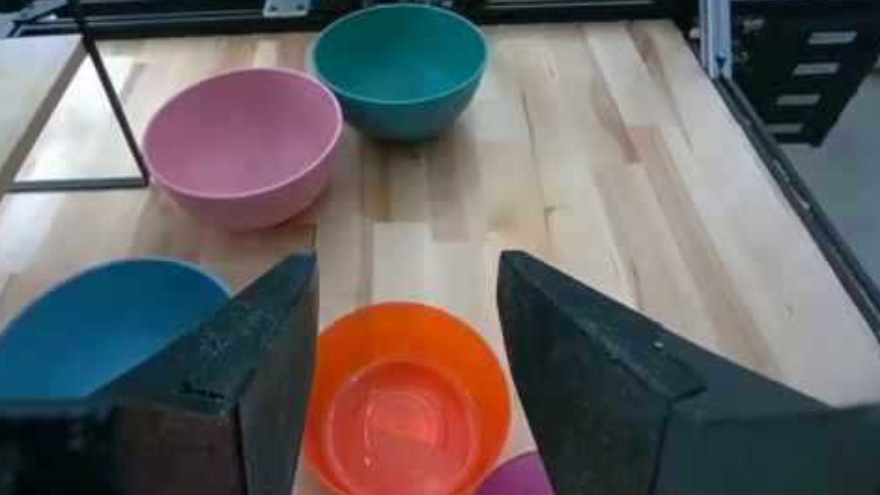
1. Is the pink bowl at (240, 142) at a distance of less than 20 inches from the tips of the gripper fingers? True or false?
True
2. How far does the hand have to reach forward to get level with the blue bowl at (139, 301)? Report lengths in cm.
23.0 centimetres
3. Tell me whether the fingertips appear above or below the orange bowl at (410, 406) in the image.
Above
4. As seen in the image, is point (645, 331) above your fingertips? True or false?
False
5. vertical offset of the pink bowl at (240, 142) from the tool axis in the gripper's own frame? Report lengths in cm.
9.7 centimetres down
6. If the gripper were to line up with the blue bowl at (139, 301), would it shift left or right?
Left
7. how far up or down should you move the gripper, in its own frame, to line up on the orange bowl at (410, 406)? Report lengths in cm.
20.3 centimetres down
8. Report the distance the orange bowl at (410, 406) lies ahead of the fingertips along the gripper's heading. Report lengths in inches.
7.8 inches
